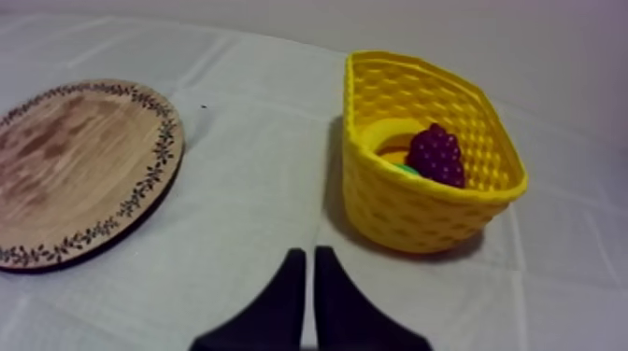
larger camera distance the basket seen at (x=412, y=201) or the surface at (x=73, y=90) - The surface at (x=73, y=90)
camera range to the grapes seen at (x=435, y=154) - 0.381 meters
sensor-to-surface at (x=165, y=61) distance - 0.496 meters
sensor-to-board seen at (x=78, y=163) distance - 0.326 meters
